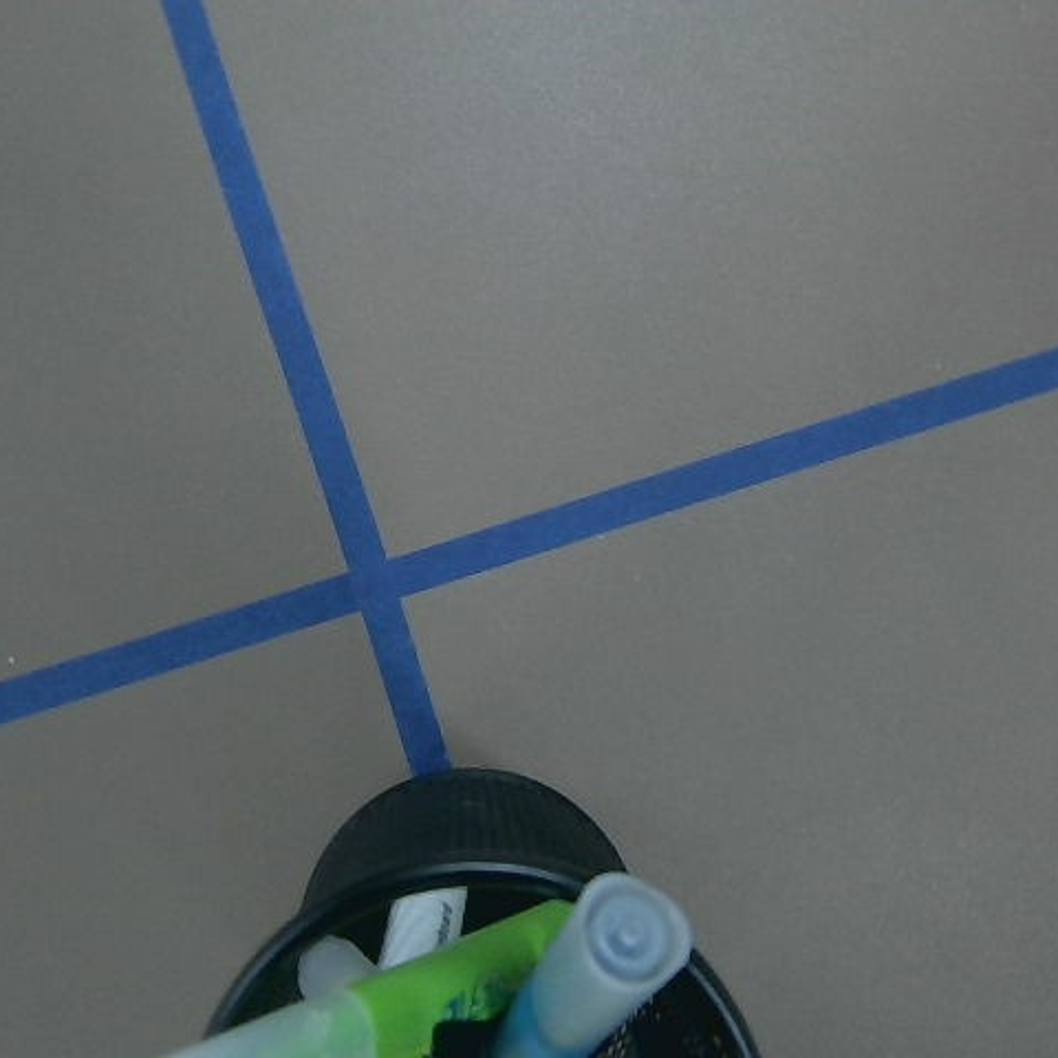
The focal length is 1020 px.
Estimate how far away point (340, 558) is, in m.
0.250
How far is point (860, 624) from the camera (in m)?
0.251
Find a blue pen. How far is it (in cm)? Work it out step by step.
Position in the image: (622, 946)
Endpoints: (545, 954), (633, 1009)
Size in the image = sqrt((633 - 545)**2 + (1009 - 954)**2) = 104 px
Actual size ~ 1.1 cm
Distance from the camera = focal length * actual size / size in the image = 1020 * 1.1 / 104 = 10.8 cm
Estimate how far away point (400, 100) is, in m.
0.257
